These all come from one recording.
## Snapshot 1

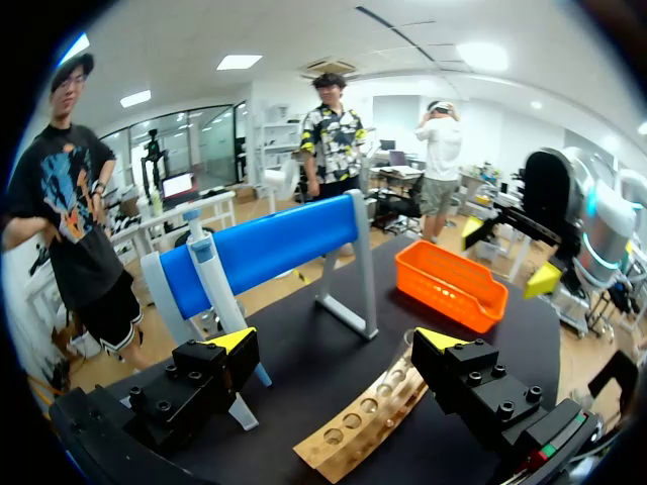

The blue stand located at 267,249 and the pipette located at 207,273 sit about 3.2 in from each other.
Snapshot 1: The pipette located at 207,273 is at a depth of 6.4 in.
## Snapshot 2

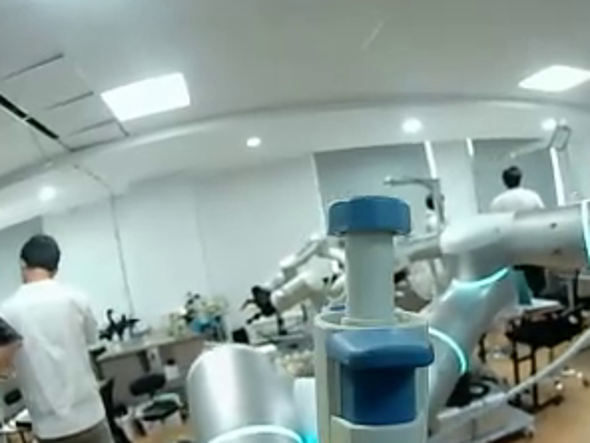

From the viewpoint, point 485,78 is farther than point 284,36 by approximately 43.5 in.
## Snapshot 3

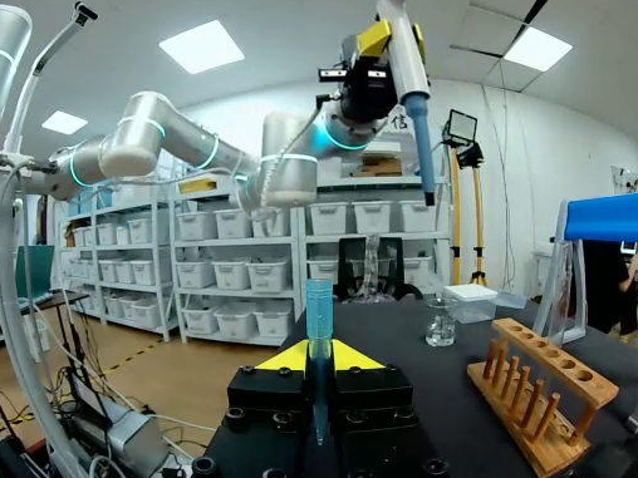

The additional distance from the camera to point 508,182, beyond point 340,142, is 70.4 in.
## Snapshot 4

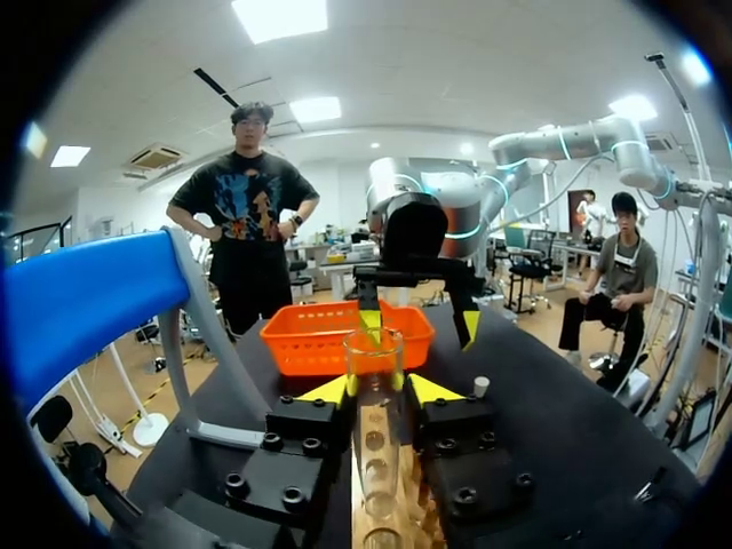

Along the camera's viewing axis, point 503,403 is 11.4 in out.
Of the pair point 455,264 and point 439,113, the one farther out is point 439,113.
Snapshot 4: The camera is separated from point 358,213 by 193.2 in.
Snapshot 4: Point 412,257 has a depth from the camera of 11.1 in.
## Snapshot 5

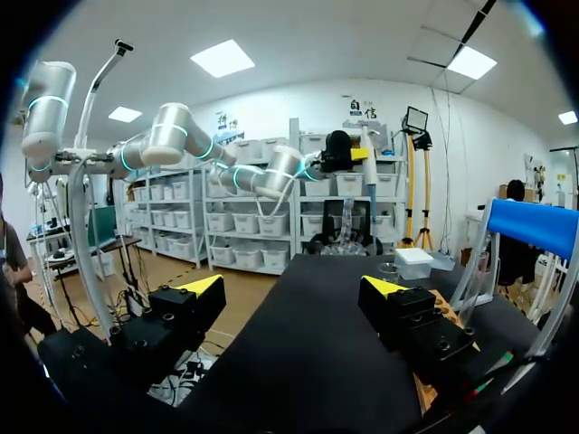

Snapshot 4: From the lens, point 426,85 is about 79.1 in away.
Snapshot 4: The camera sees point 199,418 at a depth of 10.2 in.
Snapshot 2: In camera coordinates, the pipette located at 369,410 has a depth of 3.1 in.
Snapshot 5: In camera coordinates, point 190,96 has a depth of 94.0 in.
